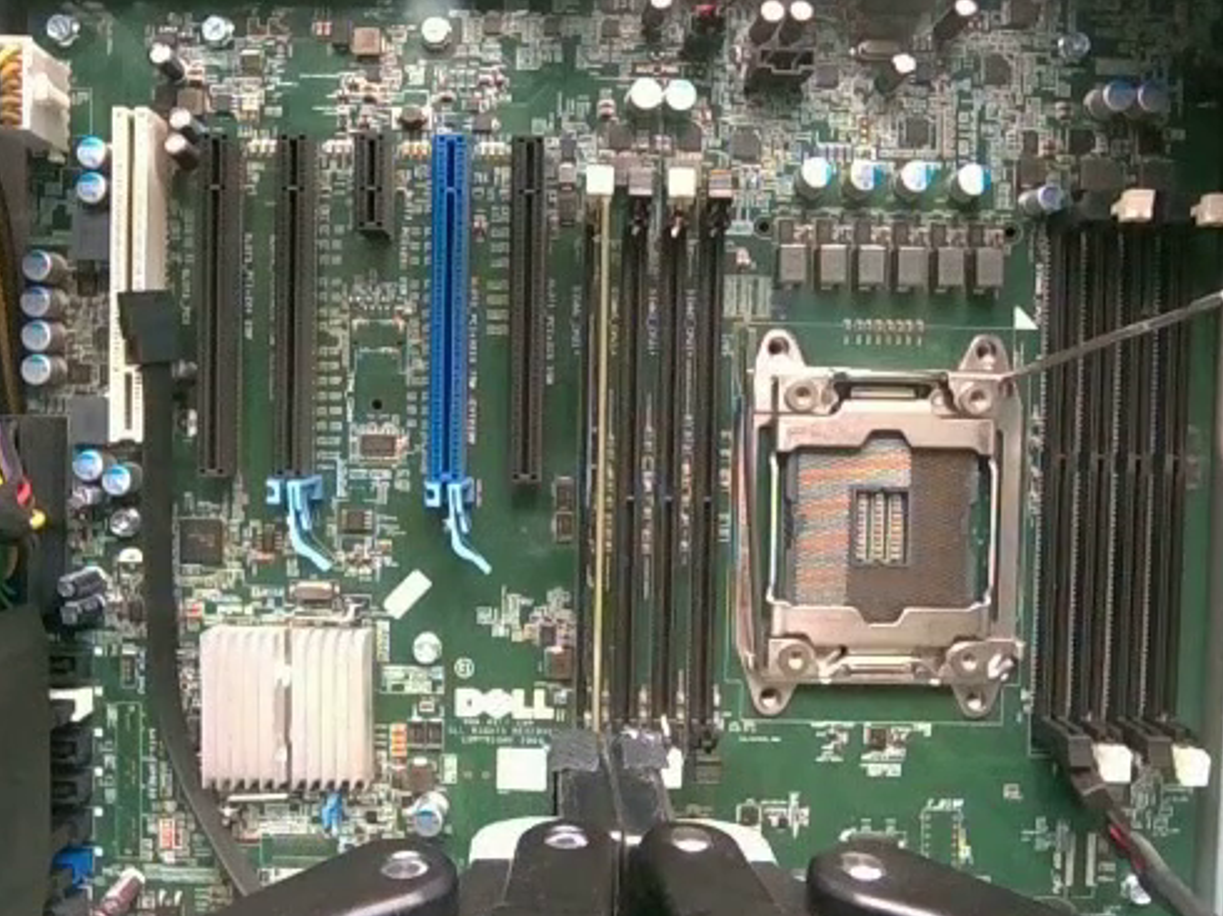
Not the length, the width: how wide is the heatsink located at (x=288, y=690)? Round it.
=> 0.04 m
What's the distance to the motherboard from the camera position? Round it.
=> 0.25 m
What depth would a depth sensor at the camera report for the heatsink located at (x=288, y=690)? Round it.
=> 0.26 m
